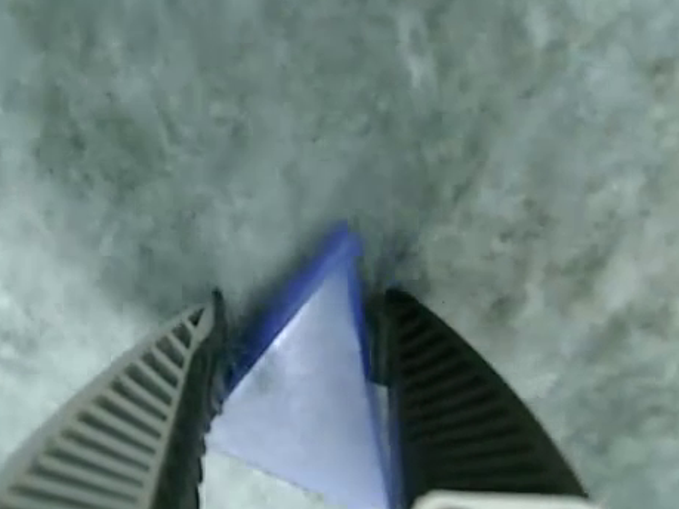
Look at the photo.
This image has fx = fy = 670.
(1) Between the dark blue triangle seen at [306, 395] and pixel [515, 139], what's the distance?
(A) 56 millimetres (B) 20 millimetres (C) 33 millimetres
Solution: A
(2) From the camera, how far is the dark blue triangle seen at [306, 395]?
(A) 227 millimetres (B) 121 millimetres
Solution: B
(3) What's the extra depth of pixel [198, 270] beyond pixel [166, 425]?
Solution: 21 millimetres.
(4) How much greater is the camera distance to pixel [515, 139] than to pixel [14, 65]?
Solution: 21 millimetres.
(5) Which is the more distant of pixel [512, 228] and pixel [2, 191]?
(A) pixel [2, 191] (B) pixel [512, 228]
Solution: B
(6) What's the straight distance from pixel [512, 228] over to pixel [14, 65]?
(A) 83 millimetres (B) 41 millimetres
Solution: A
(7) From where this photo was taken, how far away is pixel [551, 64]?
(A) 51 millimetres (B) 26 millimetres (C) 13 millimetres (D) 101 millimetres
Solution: D
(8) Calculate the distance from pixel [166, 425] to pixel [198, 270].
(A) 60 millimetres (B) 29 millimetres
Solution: B
